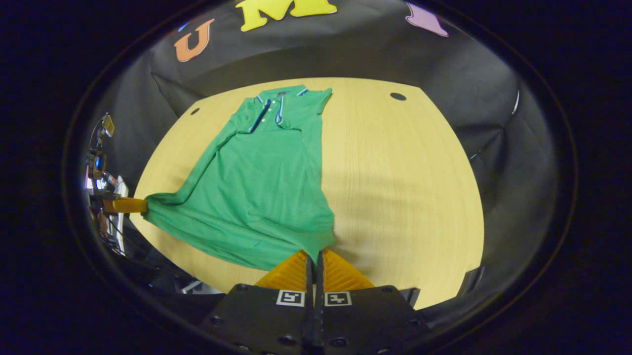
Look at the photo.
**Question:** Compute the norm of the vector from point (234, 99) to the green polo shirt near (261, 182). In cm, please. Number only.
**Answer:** 48.4

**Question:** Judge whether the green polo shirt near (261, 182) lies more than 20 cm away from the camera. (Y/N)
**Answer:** Y.

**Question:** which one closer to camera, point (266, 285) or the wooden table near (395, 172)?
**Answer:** point (266, 285)

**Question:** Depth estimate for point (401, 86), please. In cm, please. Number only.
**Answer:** 43.8

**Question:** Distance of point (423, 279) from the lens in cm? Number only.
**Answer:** 16.7

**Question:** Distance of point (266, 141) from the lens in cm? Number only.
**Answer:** 33.4

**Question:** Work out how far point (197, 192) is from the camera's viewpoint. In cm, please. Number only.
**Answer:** 27.9

